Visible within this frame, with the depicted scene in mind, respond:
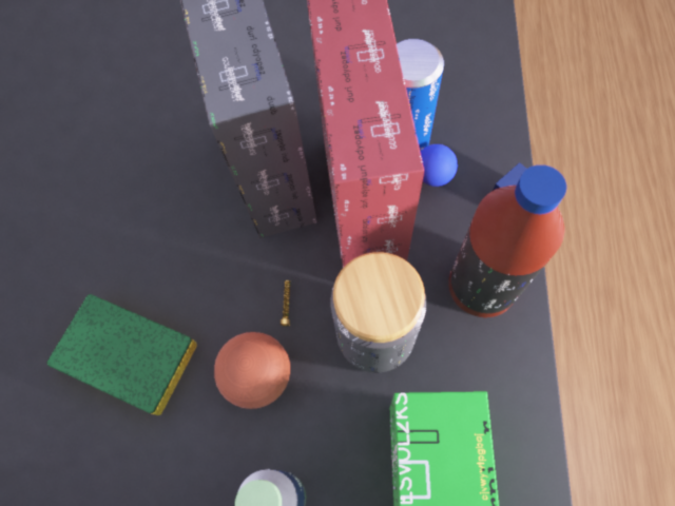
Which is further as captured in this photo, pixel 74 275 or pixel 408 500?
pixel 74 275

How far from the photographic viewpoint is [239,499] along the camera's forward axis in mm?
388

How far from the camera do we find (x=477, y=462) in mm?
411

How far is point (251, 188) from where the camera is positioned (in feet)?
1.617

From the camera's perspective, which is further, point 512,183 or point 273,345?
point 512,183

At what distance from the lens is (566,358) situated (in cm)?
124.3

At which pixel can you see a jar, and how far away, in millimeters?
(378, 311), 419 millimeters

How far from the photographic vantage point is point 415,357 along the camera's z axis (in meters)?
0.536

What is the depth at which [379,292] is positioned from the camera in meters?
0.424

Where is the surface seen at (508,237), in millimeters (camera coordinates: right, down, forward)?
(121, -11, 403)

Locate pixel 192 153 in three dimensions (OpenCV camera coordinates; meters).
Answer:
(-0.161, -0.111, 0.631)

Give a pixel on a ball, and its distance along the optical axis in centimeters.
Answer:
(252, 370), 47.3 centimeters

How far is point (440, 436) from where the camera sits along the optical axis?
419mm

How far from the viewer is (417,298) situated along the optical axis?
42.1cm

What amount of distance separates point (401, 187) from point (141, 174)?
353 millimetres

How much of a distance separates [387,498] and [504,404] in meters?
0.134

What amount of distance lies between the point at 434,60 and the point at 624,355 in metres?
0.999

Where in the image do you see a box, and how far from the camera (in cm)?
(366, 127), 38.5 cm

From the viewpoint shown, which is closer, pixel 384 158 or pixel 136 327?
pixel 384 158

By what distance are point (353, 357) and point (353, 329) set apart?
85 millimetres
